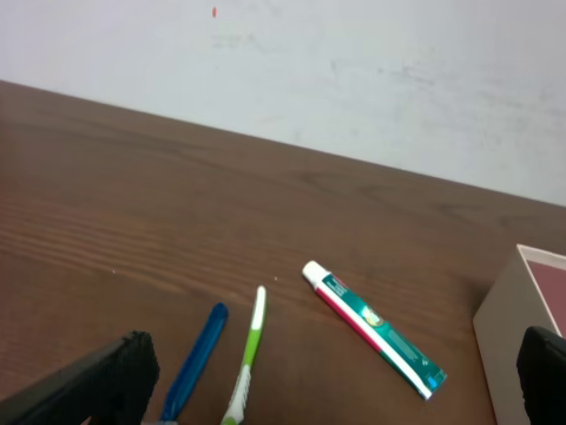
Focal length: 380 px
In the end effector frame, the vertical misalignment between the approach axis and the toothpaste tube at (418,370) is 6.2 inches down.
The horizontal offset in the image from the tool tip to the toothpaste tube is 2.6 inches right.
The forward offset of the toothpaste tube from the gripper's fingertips along the tool axis is 5.3 inches.
The white cap is located 9.7 inches from the end effector's fingertips.
